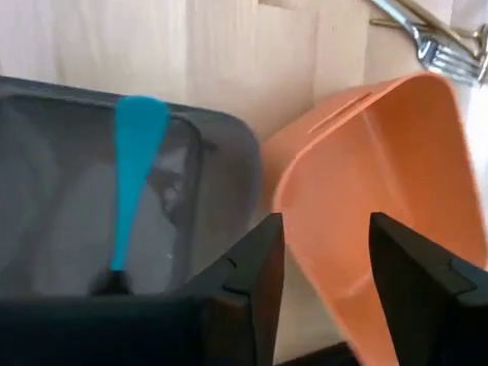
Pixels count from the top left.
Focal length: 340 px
How far to go forward till I'm level with the grey container @ 58,171 (inches)? Digits only. -> 3.5
The gripper needs to line up with the grey container @ 58,171; what side-to-side move does that take (inches)? Digits only. Positive means left. -> 5.9
How far are you from the orange container @ 399,190? Measure from the fingertips. Measure in inches. Digits only. -> 8.9
